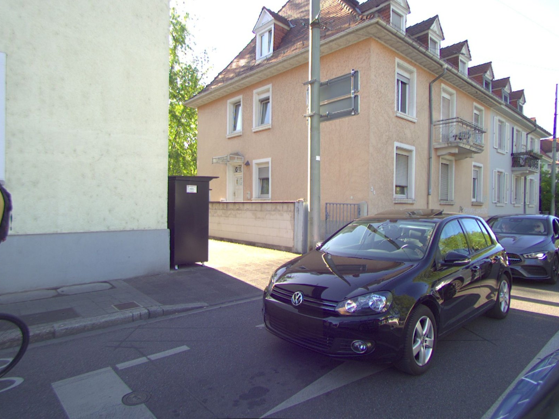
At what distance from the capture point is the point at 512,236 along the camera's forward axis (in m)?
8.05

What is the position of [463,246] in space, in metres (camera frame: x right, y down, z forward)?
(2.32, 0.45, 4.58)

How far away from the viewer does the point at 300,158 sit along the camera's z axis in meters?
14.7

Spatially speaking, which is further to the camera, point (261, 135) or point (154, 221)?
point (261, 135)

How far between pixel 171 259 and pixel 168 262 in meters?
0.66

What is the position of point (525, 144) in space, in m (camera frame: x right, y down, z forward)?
(17.60, -4.48, 26.25)

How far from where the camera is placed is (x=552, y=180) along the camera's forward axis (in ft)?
112

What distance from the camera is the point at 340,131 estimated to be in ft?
43.3

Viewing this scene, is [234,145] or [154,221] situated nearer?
[154,221]

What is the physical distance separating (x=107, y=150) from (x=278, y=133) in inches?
399

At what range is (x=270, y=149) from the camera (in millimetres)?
15991

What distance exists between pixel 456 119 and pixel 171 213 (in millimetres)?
13192

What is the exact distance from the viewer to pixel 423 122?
1500 centimetres

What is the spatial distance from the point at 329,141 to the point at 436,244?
31.4ft

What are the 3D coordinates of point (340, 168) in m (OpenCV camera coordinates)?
(2.26, -1.48, 13.26)

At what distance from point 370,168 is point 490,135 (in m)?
12.8

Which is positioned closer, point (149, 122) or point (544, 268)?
point (149, 122)

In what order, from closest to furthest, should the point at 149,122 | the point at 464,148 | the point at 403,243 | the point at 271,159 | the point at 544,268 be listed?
the point at 403,243 → the point at 149,122 → the point at 544,268 → the point at 271,159 → the point at 464,148

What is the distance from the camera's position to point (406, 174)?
47.8ft

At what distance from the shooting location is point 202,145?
20237 mm

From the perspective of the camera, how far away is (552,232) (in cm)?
811

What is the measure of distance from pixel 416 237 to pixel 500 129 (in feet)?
66.3

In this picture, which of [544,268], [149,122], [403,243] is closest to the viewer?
[403,243]
